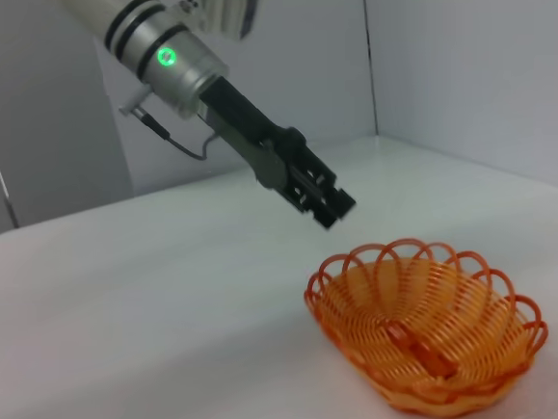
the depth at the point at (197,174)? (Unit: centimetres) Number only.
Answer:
88
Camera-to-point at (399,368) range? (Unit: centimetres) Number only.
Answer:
37
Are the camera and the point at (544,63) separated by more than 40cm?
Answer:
Yes.
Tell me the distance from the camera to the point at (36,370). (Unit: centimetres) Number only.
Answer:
46
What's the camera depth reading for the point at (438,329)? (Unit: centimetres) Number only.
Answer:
39
